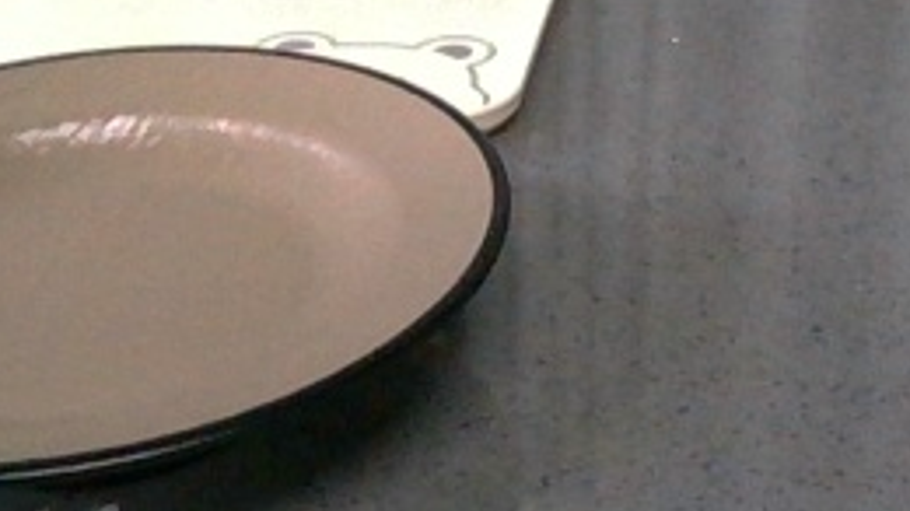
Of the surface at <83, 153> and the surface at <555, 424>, the surface at <83, 153> is higher.
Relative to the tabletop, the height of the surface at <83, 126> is 0.04 m.
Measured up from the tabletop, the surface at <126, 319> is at 0.02 m.
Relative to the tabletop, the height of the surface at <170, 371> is 0.02 m.
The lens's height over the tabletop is 0.21 m.
